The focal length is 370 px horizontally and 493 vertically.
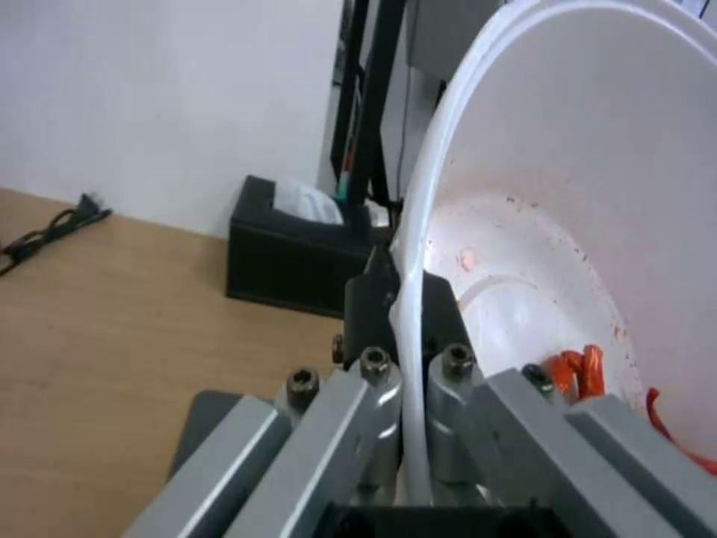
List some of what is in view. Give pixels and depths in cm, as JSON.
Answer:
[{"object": "black tissue box", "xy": [287, 257], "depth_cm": 50.4}, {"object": "bowl", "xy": [597, 186], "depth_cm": 21.0}]

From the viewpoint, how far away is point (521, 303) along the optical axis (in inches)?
8.20

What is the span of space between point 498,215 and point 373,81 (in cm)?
53.2

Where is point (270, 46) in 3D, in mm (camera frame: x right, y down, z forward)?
(-125, -241, 519)

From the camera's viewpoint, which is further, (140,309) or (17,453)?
(140,309)

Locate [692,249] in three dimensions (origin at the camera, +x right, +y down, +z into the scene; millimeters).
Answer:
(188, -9, 201)

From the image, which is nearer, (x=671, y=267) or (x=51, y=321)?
(x=671, y=267)

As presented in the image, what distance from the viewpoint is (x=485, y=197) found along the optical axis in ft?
0.67

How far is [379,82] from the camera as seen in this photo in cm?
67.8

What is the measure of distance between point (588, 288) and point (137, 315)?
48.3 cm

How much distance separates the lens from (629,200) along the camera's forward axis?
0.689 feet

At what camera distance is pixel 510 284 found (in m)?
0.21

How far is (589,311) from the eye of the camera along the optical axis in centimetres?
21.8

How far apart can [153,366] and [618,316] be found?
44.0 cm

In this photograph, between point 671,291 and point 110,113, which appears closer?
point 671,291

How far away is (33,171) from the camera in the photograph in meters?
0.55

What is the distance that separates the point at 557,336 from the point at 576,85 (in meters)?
0.10

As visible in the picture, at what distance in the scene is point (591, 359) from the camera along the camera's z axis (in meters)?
0.20
